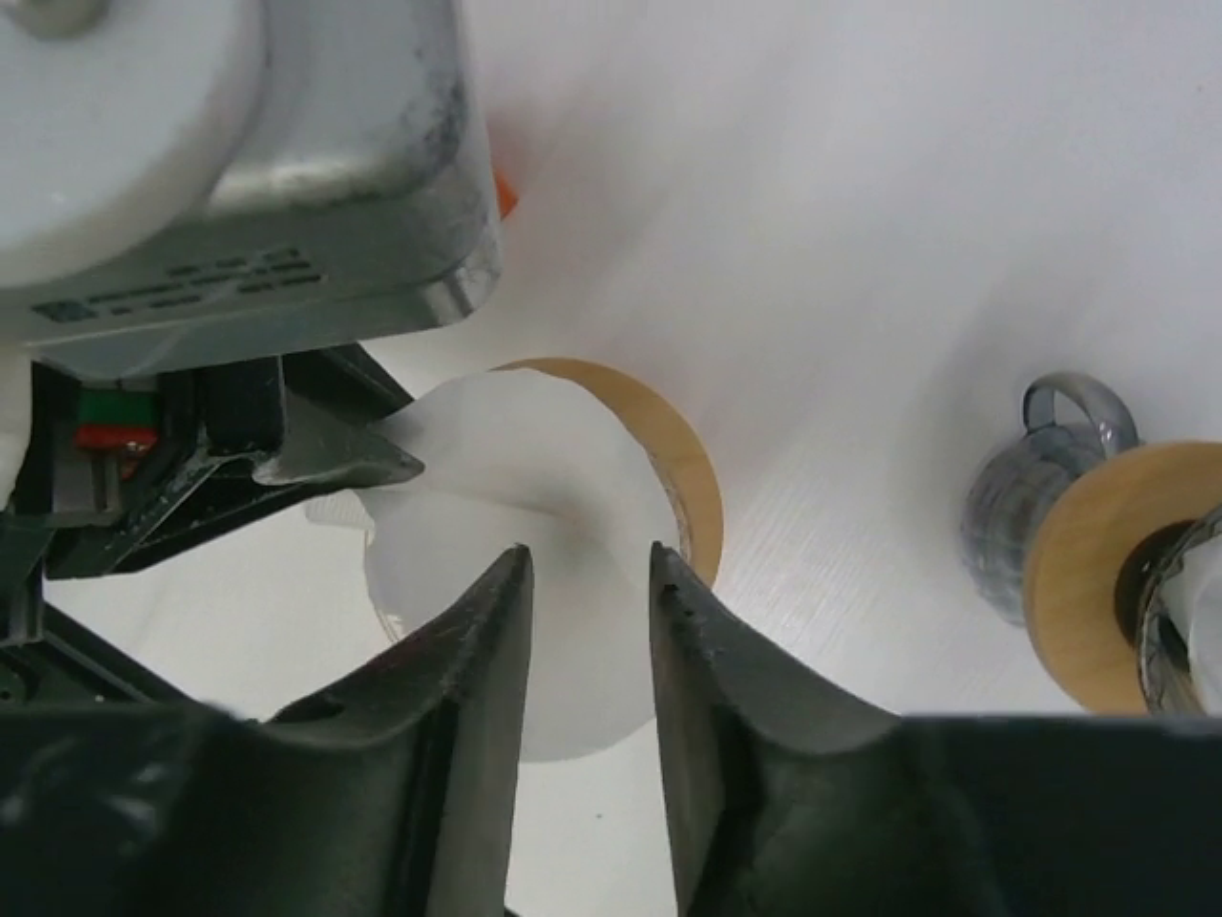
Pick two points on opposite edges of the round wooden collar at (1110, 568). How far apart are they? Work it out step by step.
True size ≈ 10.2 cm
Endpoints: (1066, 691), (1155, 445)
Size in the image = √((1155 - 1066)² + (691 - 445)²) = 262 px
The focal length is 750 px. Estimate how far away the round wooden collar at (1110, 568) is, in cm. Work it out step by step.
Depth = focal length · true size / size in the image = 750 · 10.2 / 262 = 29.2 cm
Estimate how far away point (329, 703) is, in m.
0.076
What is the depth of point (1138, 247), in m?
0.375
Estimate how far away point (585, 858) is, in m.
0.423
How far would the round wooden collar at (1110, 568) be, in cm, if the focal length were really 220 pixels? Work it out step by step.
Depth = focal length · true size / size in the image = 220 · 10.2 / 262 = 8.6 cm
